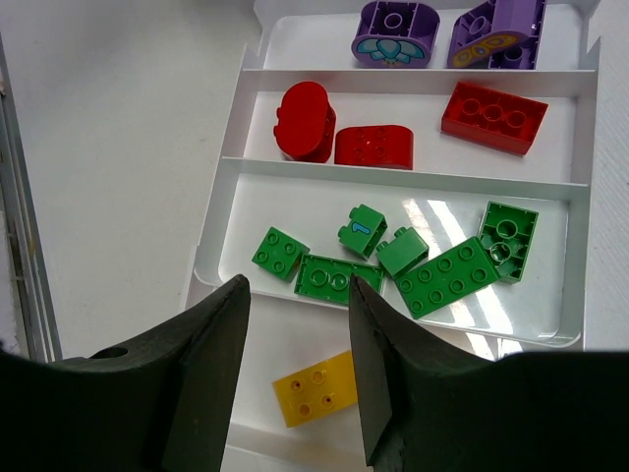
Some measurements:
Q: Lateral offset direction of the small green lego at pixel (361,235) relative to the TCP: left or right? Use a full sentence.
A: The small green lego at pixel (361,235) is positioned to the gripper's right.
Q: How far is the purple lego at pixel (396,34) displaced sideways from the gripper fingers (centimeters)? Use a full sentence.
A: The lateral shift required before the jaws line up with the purple lego at pixel (396,34) is 6.7 centimeters to the right.
Q: Determine how far the end effector tips are from the green lego brick at pixel (464,269). In centimeters, please. Use a full sentence.
A: Measured from the fingertips, the green lego brick at pixel (464,269) is 14.4 centimeters away.
Q: Please estimate how far the small green lego at pixel (361,235) lies ahead of the gripper tips along its pointing axis. In centimeters, please. Use a full sentence.
A: The remaining forward travel before the fingers are even with the small green lego at pixel (361,235) is 9.3 centimeters.
